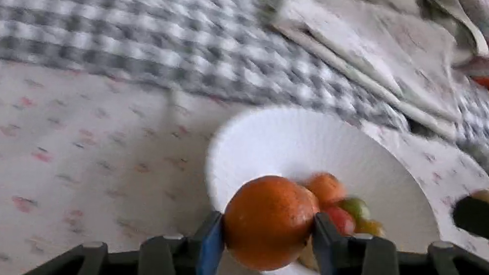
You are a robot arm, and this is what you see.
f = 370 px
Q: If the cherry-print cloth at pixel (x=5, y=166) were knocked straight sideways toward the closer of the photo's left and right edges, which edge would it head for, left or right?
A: left
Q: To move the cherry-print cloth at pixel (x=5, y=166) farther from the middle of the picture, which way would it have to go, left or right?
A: left
